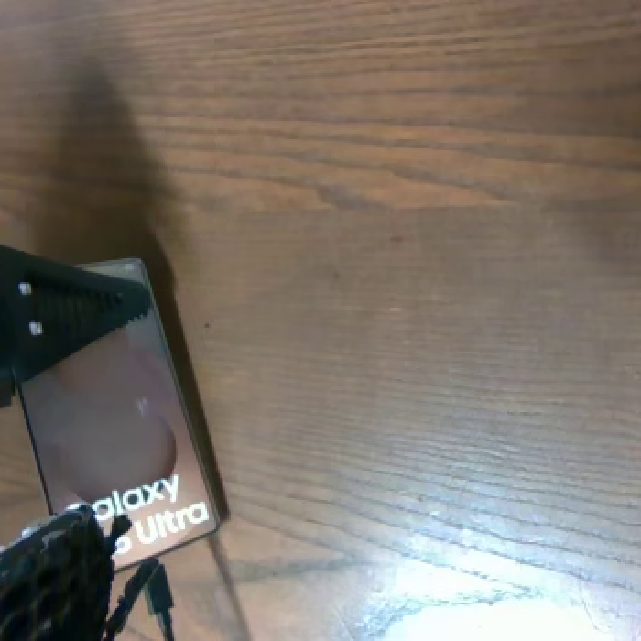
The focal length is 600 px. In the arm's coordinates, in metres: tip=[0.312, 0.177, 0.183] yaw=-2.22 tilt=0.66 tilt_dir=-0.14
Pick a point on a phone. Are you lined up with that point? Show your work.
Phone: at (119, 460)
Spot straight below the gripper: (536, 458)
Error right in the image ≈ -0.213 m
Error up in the image ≈ -0.005 m
Image right, in the arm's axes = (cos(yaw), sin(yaw)) = (cos(-2.22), sin(-2.22)) = (-0.605, -0.797)
Image up, in the arm's axes = (-sin(yaw), cos(yaw)) = (0.797, -0.605)
Move = error right × image right + error up × image up = -0.213 × (-0.605, -0.797) + (-0.005) × (0.797, -0.605) = (0.125, 0.173) m
Target = tip + move = (0.312, 0.177) + (0.125, 0.173) = (0.437, 0.350) m
Length of the move = √(0.125² + 0.173²) = 0.213 m
Lined up (within 0.02 m)? 0.213 ≥ 0.02, so no
